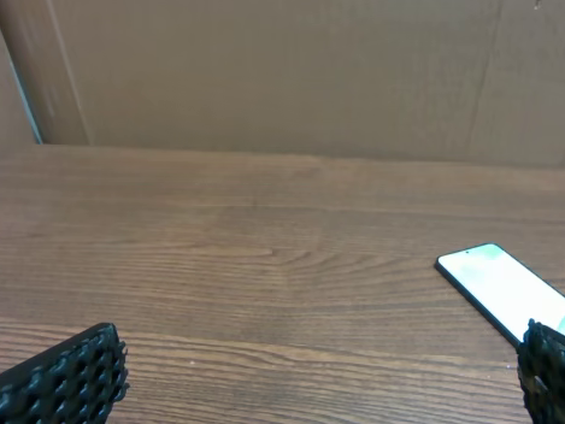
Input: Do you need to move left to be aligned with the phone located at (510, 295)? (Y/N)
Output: N
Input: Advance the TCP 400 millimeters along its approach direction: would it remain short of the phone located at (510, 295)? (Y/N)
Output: N
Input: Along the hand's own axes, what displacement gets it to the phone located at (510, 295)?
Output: right: 172 millimeters, then down: 144 millimeters, then forward: 199 millimeters
